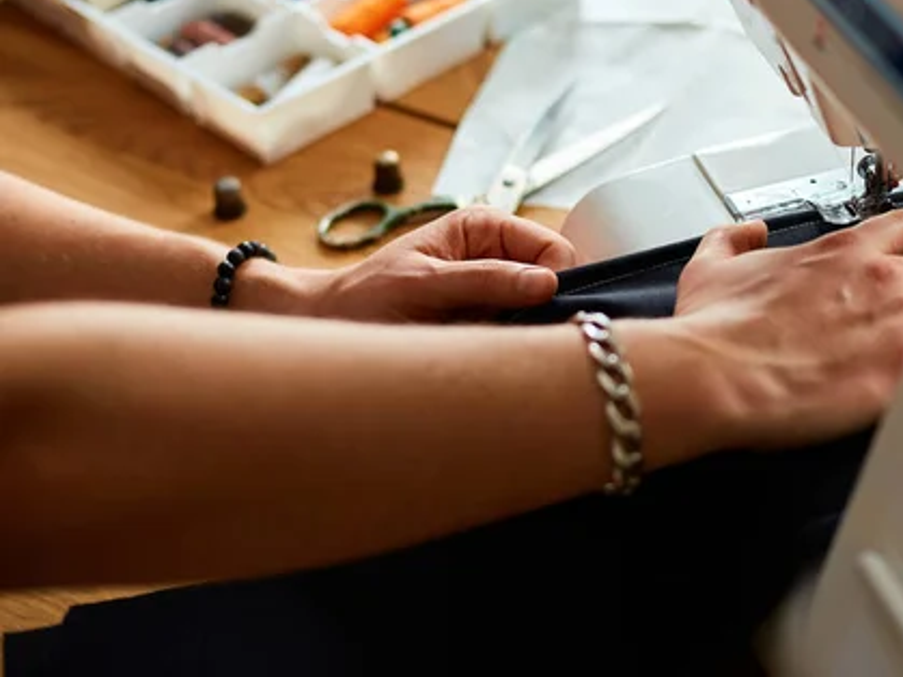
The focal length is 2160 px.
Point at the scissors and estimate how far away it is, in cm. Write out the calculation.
Location: (505, 182)
Endpoints: (324, 242), (660, 113)
Span in pixels = √((660 − 324)² + (242 − 113)²) = 360 px
Physical span ≈ 17.6 cm
Depth = focal length × physical span ÷ span in pixels = 2160 × 17.6 ÷ 360 = 105.6 cm
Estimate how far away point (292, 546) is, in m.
0.745
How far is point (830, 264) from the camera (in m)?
0.824
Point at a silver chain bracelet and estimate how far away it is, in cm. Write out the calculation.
Location: (615, 404)
Endpoints: (598, 313), (632, 492)
Span in pixels = √((632 − 598)² + (492 − 313)²) = 182 px
Physical span ≈ 6.4 cm
Depth = focal length × physical span ÷ span in pixels = 2160 × 6.4 ÷ 182 = 76.0 cm
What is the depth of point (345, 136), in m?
1.097
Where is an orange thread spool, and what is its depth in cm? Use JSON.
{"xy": [373, 9], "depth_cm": 112.8}
